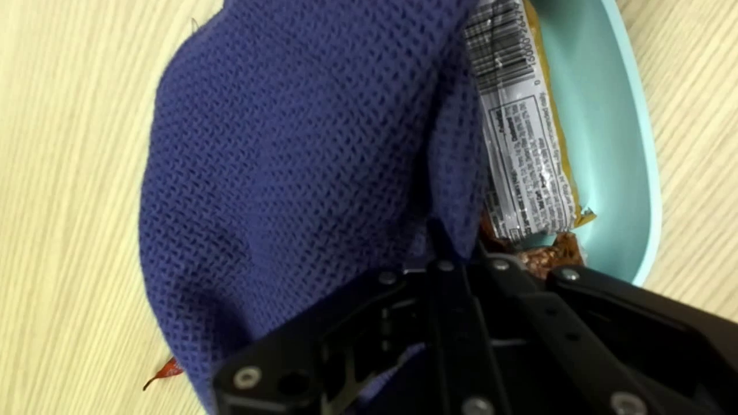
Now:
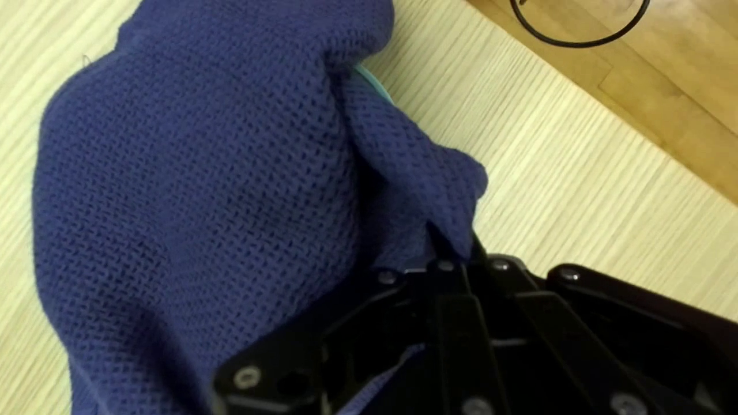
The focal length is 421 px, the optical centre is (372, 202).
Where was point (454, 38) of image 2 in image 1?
out of view
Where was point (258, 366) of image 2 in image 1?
on the gripper
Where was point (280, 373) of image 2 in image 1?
on the gripper
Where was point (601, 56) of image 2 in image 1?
out of view
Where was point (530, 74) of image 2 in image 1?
out of view
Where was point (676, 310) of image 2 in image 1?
on the gripper
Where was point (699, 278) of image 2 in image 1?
out of view
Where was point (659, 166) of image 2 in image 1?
out of view
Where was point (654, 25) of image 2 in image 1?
out of view
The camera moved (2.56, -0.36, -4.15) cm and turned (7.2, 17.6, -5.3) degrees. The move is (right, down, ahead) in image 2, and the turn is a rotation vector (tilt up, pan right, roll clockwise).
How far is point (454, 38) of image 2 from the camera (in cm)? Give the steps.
Same point in image 1: out of view, so can't triangulate
Depth ≈ 24.6 cm
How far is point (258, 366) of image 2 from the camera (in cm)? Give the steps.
Same point in image 1: it moves with the camera, so can't triangulate
Depth ≈ 8.7 cm
